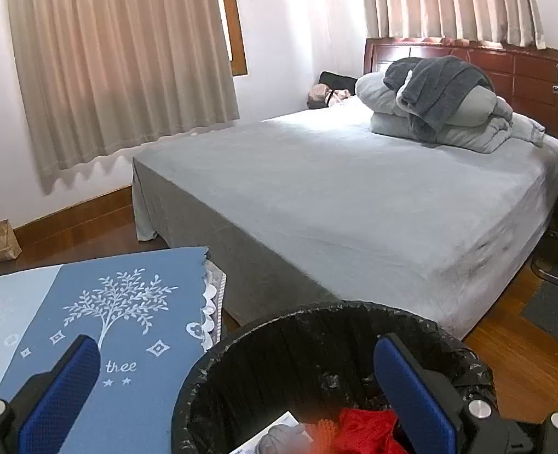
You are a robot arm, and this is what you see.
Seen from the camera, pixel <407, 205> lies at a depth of 81.9 cm.
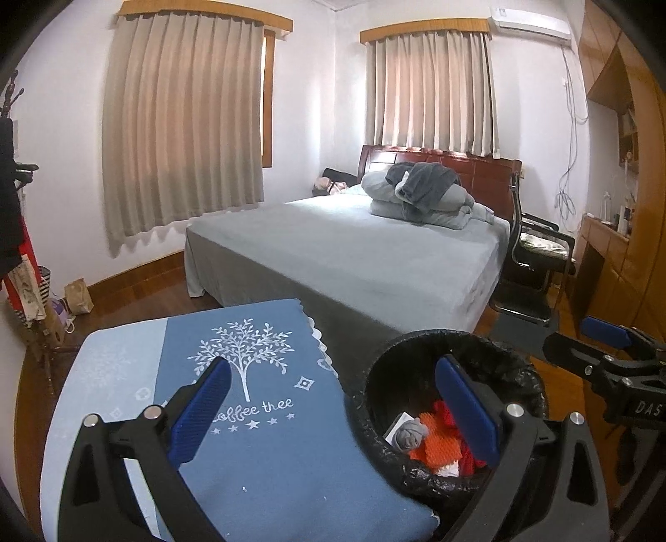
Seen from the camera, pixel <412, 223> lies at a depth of 152.5 cm.
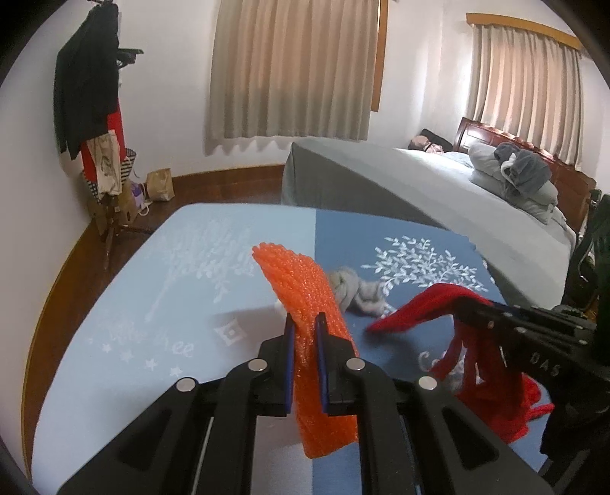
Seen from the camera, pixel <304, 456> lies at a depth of 12.3 cm.
